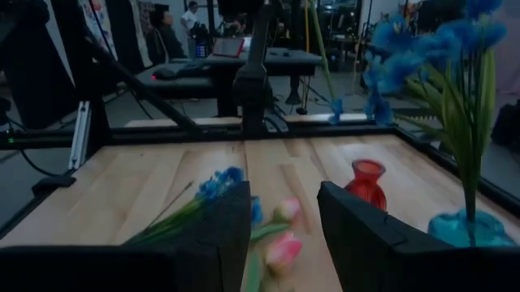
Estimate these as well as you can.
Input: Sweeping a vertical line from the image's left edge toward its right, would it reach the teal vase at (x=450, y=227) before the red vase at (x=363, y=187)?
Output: No.
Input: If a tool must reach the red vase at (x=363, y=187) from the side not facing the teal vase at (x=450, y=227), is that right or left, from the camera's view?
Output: Left.
